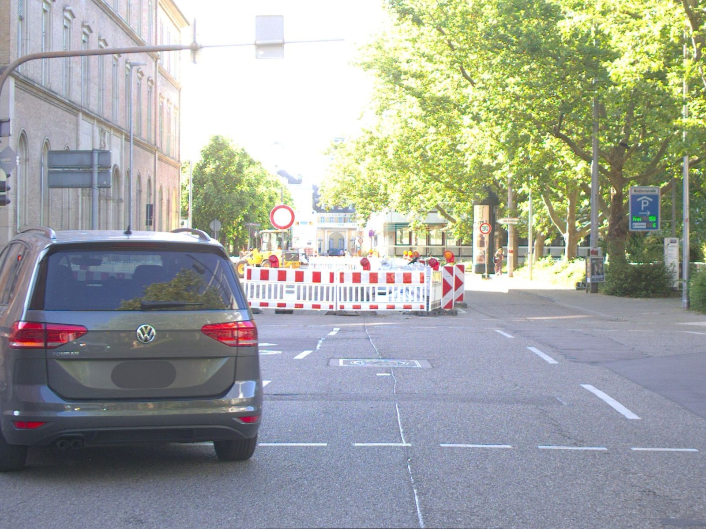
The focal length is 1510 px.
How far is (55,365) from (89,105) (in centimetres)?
4019

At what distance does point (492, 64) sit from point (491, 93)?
135 cm

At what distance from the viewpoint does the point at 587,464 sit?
10.6 m

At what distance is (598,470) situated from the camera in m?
10.4

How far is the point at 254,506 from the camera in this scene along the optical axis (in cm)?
872

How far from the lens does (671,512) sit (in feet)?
28.9

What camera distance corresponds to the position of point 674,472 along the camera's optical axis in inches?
406

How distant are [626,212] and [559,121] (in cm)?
549

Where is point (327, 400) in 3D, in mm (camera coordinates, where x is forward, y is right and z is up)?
(14418, -241, -1295)

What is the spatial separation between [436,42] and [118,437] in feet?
152

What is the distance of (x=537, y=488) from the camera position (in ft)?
31.2

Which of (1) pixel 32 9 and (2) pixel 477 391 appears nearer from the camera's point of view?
(2) pixel 477 391

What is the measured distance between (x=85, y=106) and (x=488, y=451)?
38510 mm

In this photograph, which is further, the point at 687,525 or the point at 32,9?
the point at 32,9

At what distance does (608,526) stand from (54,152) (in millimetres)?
36816

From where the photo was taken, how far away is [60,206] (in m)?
45.1

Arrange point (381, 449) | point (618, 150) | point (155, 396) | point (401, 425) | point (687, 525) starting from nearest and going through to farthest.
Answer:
1. point (687, 525)
2. point (155, 396)
3. point (381, 449)
4. point (401, 425)
5. point (618, 150)

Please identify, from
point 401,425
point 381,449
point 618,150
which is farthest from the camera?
point 618,150

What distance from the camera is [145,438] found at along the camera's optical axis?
917cm

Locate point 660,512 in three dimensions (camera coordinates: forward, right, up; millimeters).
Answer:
(8761, 1787, -1432)

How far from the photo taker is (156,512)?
8571 millimetres

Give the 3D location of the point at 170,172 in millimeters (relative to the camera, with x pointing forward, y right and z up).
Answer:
(68927, -8285, 4169)

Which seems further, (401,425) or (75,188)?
(75,188)
